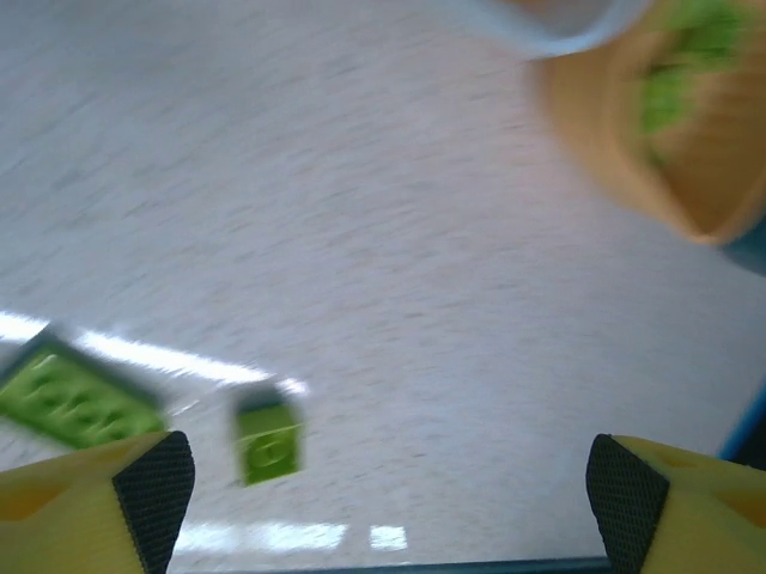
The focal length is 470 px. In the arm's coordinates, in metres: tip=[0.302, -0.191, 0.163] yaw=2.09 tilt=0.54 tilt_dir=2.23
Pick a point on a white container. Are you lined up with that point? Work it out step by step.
White container: pixel (548, 29)
Where the gripper would land: (226, 255)
Offset right in the picture: about 0.114 m
Offset up in the picture: about 0.089 m
Picture right, in the arm's axes = (cos(yaw), sin(yaw)) = (cos(2.09), sin(2.09)) = (-0.496, 0.868)
Picture up, in the arm's axes = (-sin(yaw), cos(yaw)) = (-0.868, -0.496)
Move = offset right * picture right + offset up * picture up = 0.114 * (-0.496, 0.868) + 0.089 * (-0.868, -0.496) = (-0.134, 0.055) m
New position = tip + move = (0.302, -0.191) + (-0.134, 0.055) = (0.168, -0.136) m
Distance to move = sqrt((-0.134)^2 + 0.055^2) = 0.145 m
Lined up (within 0.02 m)? 0.145 >= 0.02, so no
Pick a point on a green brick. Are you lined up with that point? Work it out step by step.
Green brick: pixel (62, 394)
Where the gripper would land: (226, 255)
Offset right in the picture: about -0.074 m
Offset up in the picture: about -0.047 m
Picture right, in the arm's axes = (cos(yaw), sin(yaw)) = (cos(2.09), sin(2.09)) = (-0.496, 0.868)
Picture up, in the arm's axes = (-sin(yaw), cos(yaw)) = (-0.868, -0.496)
Move = offset right * picture right + offset up * picture up = -0.074 * (-0.496, 0.868) + (-0.047) * (-0.868, -0.496) = (0.077, -0.041) m
New position = tip + move = (0.302, -0.191) + (0.077, -0.041) = (0.379, -0.232) m
Distance to move = sqrt(0.077^2 + (-0.041)^2) = 0.087 m
Lined up (within 0.02 m)? 0.087 >= 0.02, so no
